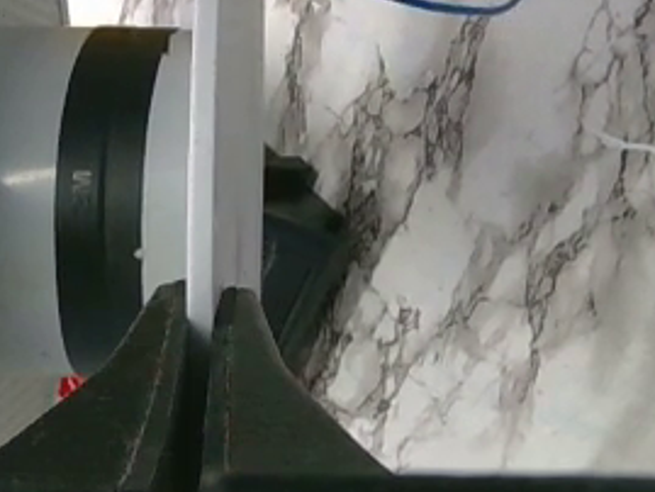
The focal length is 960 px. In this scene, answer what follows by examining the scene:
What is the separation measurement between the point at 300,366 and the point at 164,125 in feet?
0.913

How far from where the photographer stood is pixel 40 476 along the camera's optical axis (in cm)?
7.7

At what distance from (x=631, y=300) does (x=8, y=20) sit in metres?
0.218

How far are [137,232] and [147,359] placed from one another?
2.98 inches

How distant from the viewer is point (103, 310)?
0.617 feet

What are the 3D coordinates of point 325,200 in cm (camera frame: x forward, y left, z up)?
(43.2, 0.2, 2.1)

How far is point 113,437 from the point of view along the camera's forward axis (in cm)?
8.7

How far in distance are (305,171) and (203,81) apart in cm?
30.4

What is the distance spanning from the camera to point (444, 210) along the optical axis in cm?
38.3

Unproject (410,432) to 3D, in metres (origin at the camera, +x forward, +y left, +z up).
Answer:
(0.406, -0.034, -0.077)

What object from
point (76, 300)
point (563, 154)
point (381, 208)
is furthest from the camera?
point (381, 208)

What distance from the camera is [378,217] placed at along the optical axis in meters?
0.409

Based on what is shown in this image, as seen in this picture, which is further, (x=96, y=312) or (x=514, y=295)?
(x=514, y=295)

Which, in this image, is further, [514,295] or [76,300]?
[514,295]

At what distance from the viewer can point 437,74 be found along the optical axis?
0.379 metres

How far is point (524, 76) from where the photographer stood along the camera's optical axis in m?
0.350

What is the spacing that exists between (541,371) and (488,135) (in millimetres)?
89

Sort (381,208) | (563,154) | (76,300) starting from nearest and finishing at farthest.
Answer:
(76,300), (563,154), (381,208)

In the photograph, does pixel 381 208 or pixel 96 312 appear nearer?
pixel 96 312

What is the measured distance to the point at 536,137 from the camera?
34.9 centimetres

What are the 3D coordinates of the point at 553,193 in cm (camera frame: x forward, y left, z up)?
(34.6, -8.0, 1.9)

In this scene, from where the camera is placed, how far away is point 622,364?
332 mm

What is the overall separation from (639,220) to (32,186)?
21.5 centimetres
